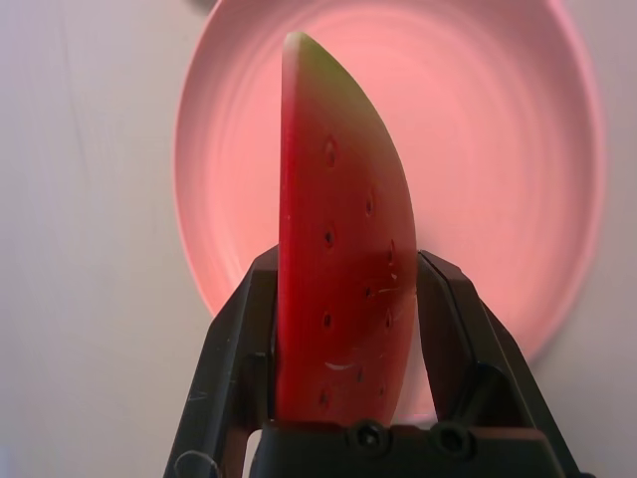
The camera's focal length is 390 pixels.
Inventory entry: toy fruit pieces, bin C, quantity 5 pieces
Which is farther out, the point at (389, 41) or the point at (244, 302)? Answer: point at (389, 41)
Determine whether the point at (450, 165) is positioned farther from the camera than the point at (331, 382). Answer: Yep
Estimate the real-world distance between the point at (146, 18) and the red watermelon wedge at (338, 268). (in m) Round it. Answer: 0.24
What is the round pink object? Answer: It is a plate or shallow dish.
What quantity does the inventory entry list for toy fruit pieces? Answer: 5 pieces
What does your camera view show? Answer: A black gripper is holding a red watermelon wedge with dark seeds above a round pink dish on a pale surface.
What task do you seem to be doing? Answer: I seem to be moving a piece of toy fruit onto or off a dish.
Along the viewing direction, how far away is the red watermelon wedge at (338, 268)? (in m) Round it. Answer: 0.09
